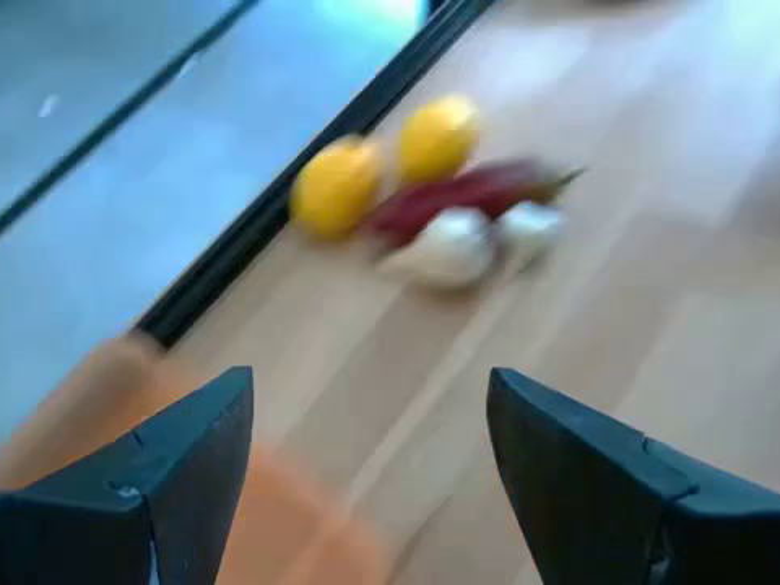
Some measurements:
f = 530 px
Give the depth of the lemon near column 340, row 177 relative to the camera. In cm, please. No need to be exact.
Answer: The z-distance from the camera to the lemon near column 340, row 177 is 34 centimeters.
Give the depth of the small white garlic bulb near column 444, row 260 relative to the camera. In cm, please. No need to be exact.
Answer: The z-distance from the camera to the small white garlic bulb near column 444, row 260 is 32 centimeters.
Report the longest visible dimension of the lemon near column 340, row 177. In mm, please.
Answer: The true length of the lemon near column 340, row 177, not its pixel size, is 73 millimeters.
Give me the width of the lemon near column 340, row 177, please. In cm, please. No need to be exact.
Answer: A gripper closing on the lemon near column 340, row 177 needs an opening of about 5 centimeters.
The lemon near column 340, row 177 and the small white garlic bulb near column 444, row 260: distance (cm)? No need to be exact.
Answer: A straight line from the lemon near column 340, row 177 to the small white garlic bulb near column 444, row 260 would be 9 centimeters long.
